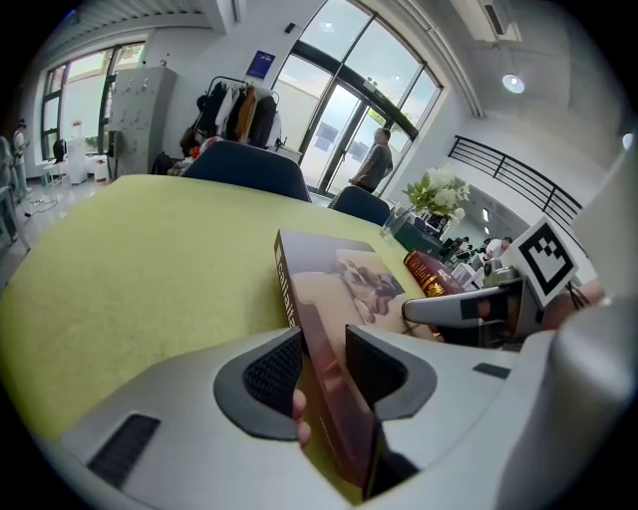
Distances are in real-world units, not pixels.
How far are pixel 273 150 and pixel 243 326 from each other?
8.862 feet

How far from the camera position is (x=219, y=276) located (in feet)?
0.49

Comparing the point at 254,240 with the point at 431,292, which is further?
the point at 431,292

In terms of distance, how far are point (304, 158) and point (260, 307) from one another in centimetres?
335.2

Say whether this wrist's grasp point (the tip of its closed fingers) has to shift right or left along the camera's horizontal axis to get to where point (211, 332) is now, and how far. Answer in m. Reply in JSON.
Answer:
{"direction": "left", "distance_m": 0.103}

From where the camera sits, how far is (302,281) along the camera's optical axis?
14.0 centimetres

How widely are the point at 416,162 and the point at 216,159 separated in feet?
14.92

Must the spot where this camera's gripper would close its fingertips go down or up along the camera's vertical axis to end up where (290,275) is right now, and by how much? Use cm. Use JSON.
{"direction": "up", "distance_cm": 3.2}

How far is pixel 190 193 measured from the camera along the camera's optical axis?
9.38 inches

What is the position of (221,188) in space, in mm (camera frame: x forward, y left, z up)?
(303, 235, 153)

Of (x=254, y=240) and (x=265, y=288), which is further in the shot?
(x=254, y=240)

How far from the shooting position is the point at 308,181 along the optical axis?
3184 millimetres

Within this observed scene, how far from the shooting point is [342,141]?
9.095ft

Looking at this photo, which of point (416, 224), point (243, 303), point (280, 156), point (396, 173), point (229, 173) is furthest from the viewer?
point (396, 173)

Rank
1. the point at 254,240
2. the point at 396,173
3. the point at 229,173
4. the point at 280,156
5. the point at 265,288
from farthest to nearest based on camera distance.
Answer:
the point at 396,173
the point at 280,156
the point at 229,173
the point at 254,240
the point at 265,288

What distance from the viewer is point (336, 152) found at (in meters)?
2.90

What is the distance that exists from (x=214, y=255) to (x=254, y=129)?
8.066 ft

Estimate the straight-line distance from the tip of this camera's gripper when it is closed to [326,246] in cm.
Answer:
9.1

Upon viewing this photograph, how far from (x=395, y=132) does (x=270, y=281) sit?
14.476 ft

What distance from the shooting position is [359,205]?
60.5 centimetres

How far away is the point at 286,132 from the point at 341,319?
3257 millimetres

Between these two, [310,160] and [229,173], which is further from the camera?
[310,160]

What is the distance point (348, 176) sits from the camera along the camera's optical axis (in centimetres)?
337.5

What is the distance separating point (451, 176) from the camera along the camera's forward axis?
0.34 m

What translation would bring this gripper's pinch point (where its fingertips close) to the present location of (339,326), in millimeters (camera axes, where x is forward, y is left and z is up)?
(16, -8, -12)

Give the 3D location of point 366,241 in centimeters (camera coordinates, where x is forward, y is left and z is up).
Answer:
(40.5, -12.5, 3.2)

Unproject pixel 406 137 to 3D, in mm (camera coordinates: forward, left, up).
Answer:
(3012, -2188, 2973)
